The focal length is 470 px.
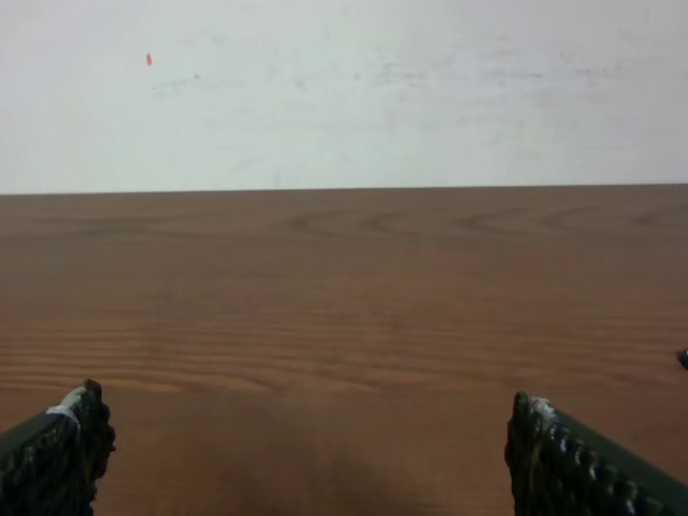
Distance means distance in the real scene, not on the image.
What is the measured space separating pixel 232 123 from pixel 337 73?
143mm

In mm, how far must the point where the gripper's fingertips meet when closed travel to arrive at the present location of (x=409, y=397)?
237

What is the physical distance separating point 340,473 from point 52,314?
28.7cm

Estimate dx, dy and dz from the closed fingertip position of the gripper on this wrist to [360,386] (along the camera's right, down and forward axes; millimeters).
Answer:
(19, 55, 231)

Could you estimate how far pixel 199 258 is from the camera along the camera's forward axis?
18.42 inches

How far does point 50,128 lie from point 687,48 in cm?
77.3

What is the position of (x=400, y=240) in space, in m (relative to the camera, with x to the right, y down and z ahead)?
(0.059, -0.019, 0.504)

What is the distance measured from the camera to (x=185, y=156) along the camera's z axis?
1.953 ft

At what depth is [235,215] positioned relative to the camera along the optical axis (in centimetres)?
55.4

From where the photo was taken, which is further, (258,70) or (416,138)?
(416,138)

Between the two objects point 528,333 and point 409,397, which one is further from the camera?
point 528,333

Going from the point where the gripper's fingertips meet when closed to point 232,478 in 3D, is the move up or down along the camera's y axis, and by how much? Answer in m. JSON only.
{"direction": "down", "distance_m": 0.093}

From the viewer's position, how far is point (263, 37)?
0.53 m

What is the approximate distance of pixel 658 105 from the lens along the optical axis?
0.59 meters

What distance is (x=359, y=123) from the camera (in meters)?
0.58

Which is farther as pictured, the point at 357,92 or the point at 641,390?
the point at 357,92

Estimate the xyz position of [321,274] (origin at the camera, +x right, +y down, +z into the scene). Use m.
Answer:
(-0.022, 0.016, 0.446)

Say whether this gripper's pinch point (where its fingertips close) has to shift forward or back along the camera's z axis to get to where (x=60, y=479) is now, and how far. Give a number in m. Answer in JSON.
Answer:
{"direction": "back", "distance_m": 0.019}

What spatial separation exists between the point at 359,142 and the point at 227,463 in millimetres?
431

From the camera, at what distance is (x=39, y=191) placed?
1.997 feet

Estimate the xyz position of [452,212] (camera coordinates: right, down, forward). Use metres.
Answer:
(0.127, -0.054, 0.564)

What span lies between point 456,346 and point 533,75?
0.38 metres

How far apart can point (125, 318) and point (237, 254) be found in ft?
0.43

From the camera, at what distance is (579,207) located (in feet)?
1.91

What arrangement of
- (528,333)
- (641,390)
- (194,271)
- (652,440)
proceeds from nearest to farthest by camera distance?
(652,440) → (641,390) → (528,333) → (194,271)

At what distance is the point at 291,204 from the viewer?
583 mm

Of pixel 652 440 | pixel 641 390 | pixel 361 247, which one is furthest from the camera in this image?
pixel 361 247
